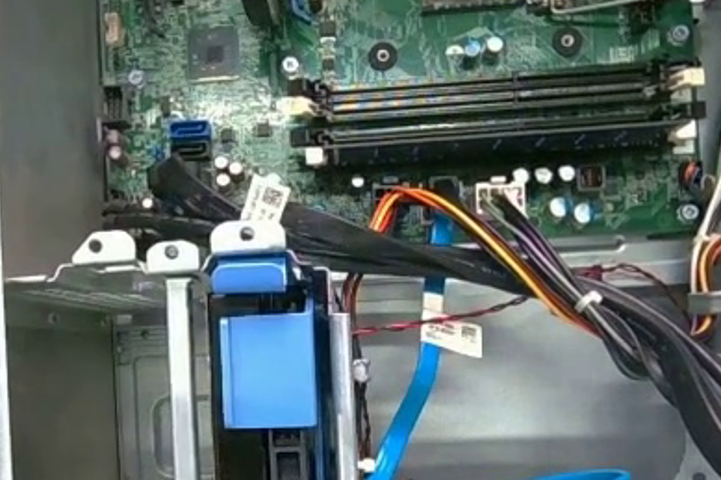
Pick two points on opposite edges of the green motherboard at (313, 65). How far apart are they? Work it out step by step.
Physical size: about 21.8 cm
Edge pixels: (104, 65), (632, 65)
Size in pixels = 632 - 104 = 528 px
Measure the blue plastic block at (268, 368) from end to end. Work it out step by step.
Physical size: about 2.6 cm
Edge pixels: (266, 316), (271, 427)
Size in pixels = sqrt((271 - 266)^2 + (427 - 316)^2) = 111 px
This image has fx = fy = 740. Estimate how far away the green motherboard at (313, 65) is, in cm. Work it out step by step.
Distance = focal length * physical size / size in pixels = 740 * 21.8 / 528 = 30.6 cm
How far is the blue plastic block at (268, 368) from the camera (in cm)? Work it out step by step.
Distance = focal length * physical size / size in pixels = 740 * 2.6 / 111 = 17.3 cm
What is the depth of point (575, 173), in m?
0.29
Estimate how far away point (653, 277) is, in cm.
30.0
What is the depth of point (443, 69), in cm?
30.6
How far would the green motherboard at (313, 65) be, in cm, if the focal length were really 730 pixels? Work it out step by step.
Distance = focal length * physical size / size in pixels = 730 * 21.8 / 528 = 30.1 cm
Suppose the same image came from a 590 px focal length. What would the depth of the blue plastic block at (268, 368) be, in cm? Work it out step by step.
Distance = focal length * physical size / size in pixels = 590 * 2.6 / 111 = 13.8 cm
